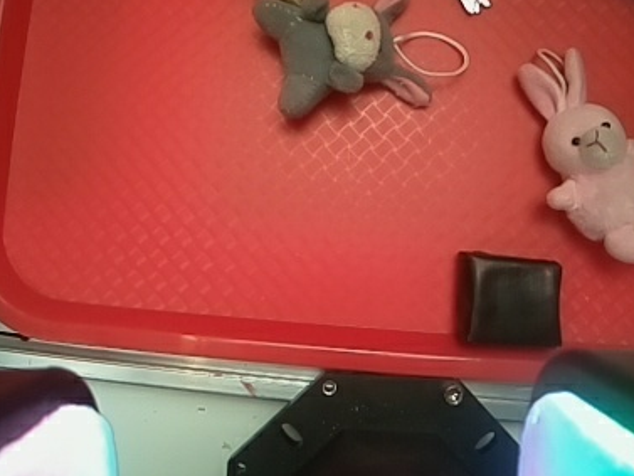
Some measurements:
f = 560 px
Prompt: Guess how far the bench at pixel 179,414 is from the lens.
1: 11.7in
2: 6.8in
3: 4.0in
Response: 1

Prompt: Guess how far the bunny at pixel 597,157 is from the lens.
1: 6.1in
2: 10.4in
Response: 2

Prompt: Guess how far the spot at pixel 313,120 is from the lens.
1: 24.5in
2: 11.6in
Response: 2

Prompt: Guess how far the spot at pixel 597,15 is from the lens.
1: 11.6in
2: 18.4in
3: 7.4in
Response: 1

Prompt: Guess how far the spot at pixel 44,227 is from the lens.
1: 23.0in
2: 11.5in
Response: 2

